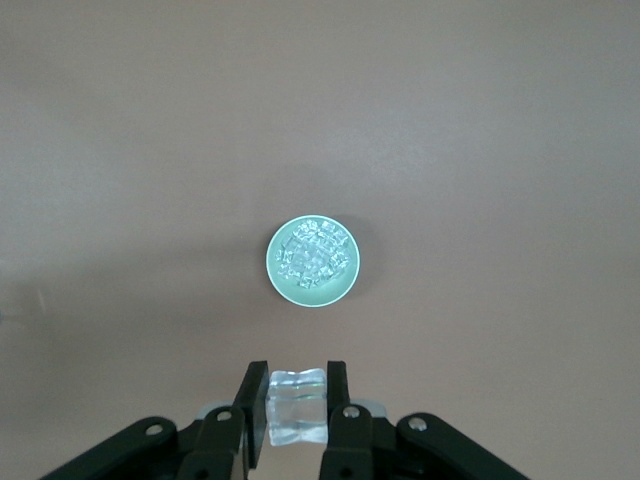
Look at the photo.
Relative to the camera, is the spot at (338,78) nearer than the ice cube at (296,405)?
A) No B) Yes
A
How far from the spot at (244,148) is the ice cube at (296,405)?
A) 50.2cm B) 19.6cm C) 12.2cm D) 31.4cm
A
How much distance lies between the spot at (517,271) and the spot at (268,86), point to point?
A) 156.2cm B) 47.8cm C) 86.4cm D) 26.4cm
B
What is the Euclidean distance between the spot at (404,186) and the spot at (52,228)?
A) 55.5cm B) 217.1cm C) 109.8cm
A
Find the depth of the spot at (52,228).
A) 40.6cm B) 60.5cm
B
